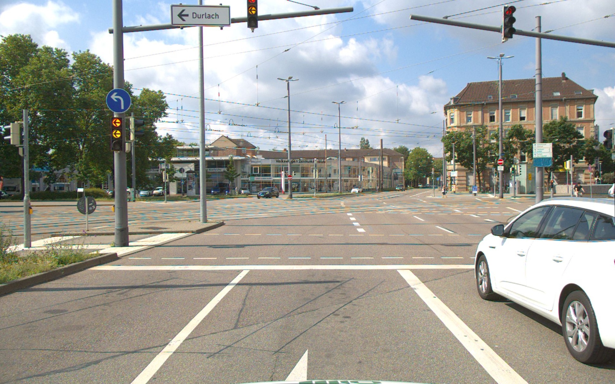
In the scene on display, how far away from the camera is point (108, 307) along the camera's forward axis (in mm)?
6579

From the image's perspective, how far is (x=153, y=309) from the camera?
256 inches

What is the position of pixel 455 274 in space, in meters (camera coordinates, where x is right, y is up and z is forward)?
(2.63, -1.50, 9.52)

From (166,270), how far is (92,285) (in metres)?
1.68

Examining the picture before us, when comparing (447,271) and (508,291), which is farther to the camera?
(447,271)

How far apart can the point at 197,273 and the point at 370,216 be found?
1808cm

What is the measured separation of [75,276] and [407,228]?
45.0ft

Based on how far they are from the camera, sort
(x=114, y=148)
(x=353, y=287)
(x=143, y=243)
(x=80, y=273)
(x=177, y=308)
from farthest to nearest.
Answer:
(x=114, y=148), (x=143, y=243), (x=80, y=273), (x=353, y=287), (x=177, y=308)

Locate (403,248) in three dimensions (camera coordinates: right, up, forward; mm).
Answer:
(2380, -1474, 13486)

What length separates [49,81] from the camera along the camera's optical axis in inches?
2360

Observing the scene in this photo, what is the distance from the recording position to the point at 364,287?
814cm

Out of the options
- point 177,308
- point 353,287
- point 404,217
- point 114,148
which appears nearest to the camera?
point 177,308

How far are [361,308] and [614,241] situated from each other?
3095mm

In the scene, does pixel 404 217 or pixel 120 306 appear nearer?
pixel 120 306

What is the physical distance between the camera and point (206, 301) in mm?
7024

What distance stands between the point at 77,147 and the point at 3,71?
1458 cm

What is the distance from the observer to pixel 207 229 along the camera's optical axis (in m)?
18.3

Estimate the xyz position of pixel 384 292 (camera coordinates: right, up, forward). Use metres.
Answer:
(1.09, -1.49, 7.77)

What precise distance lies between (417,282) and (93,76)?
76.4 metres

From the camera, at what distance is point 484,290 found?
296 inches

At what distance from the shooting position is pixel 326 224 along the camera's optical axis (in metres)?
22.4

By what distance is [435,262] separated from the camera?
35.9 feet

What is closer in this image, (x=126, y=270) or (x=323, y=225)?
(x=126, y=270)
